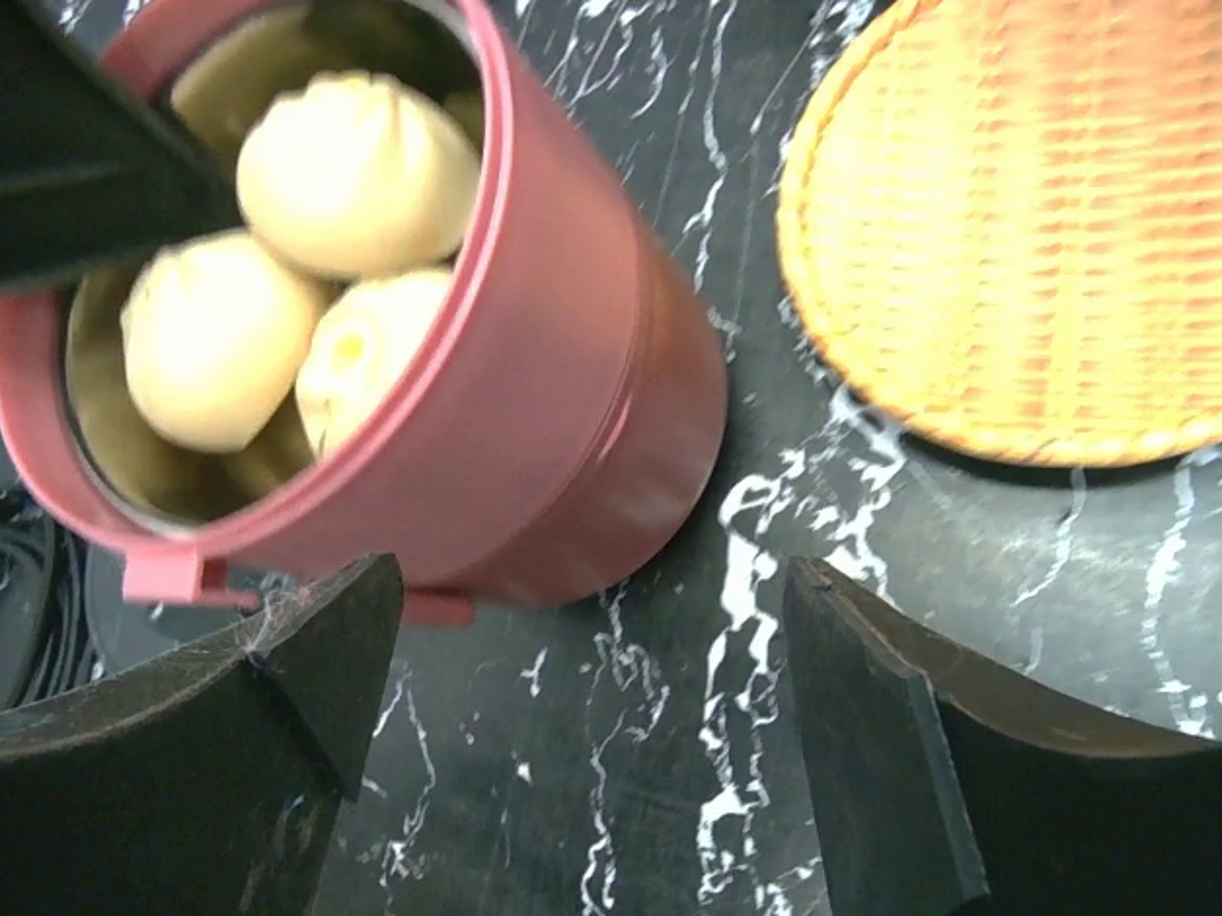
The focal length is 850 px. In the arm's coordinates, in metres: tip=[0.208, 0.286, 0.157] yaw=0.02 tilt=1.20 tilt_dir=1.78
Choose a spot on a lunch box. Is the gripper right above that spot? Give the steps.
Lunch box: at (581, 390)
Going straight down, the gripper lands at: (791, 641)
Gap right in the image ≈ -0.016 m
Gap up in the image ≈ 0.047 m
Image right, in the arm's axes = (cos(yaw), sin(yaw)) = (cos(0.02), sin(0.02)) = (1.000, 0.020)
Image up, in the arm's axes = (-sin(yaw), cos(yaw)) = (-0.020, 1.000)
Move = gap right × image right + gap up × image up = -0.016 × (1.000, 0.020) + 0.047 × (-0.020, 1.000) = (-0.017, 0.047) m
New position = tip + move = (0.208, 0.286) + (-0.017, 0.047) = (0.191, 0.333) m
Distance to move = √((-0.017)² + 0.047²) = 0.050 m
Lined up (within 0.02 m)? 0.050 ≥ 0.02, so no
